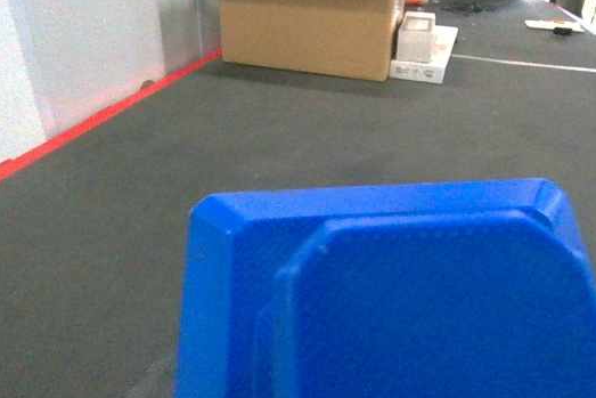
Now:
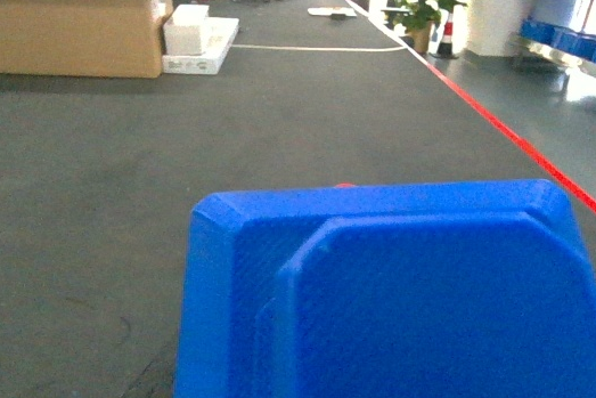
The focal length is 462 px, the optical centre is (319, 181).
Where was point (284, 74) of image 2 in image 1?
[512, 90]
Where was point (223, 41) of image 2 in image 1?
[447, 50]
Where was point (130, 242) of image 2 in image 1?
hidden
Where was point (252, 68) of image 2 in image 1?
[476, 80]
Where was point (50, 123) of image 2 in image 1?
[296, 115]
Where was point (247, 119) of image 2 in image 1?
[481, 133]
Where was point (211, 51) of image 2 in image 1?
[437, 60]
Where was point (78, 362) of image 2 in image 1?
hidden
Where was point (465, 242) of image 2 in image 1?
on the gripper
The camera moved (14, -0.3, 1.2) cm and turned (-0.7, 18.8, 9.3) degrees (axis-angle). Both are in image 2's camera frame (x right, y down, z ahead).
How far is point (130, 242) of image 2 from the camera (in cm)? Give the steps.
In image 1: hidden, so can't triangulate
Depth ≈ 56.7 cm
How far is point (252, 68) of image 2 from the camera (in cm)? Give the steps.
In image 1: (476, 80)
Lens distortion: small
Without the rotation = (476, 80) rotated by (0.7, -18.8, -9.3) degrees = (302, 68)
Disparity in x = 302 - 252 = 50 px
Pixels from centre = 302 - 319 = -17 px
Depth = (focal length · move right - pixels from centre · move ahead) / disparity = (462 · 14 - (-17) · 1.2) / 50 = (6468 - (-20.4)) / 50 = 6488.4 / 50 = 129.8 cm
